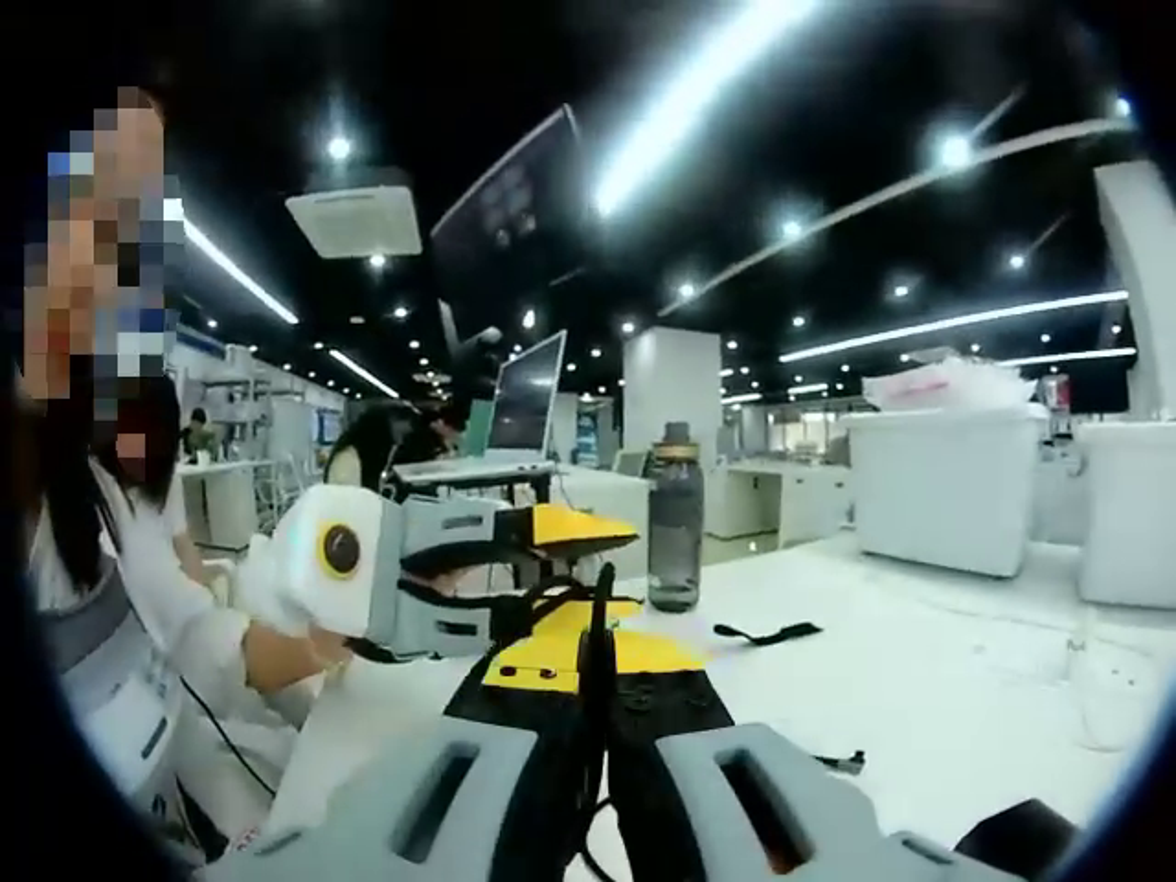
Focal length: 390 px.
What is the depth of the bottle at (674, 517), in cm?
51.2
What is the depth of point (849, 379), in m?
5.10
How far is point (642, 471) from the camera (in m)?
3.73
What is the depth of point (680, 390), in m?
5.31
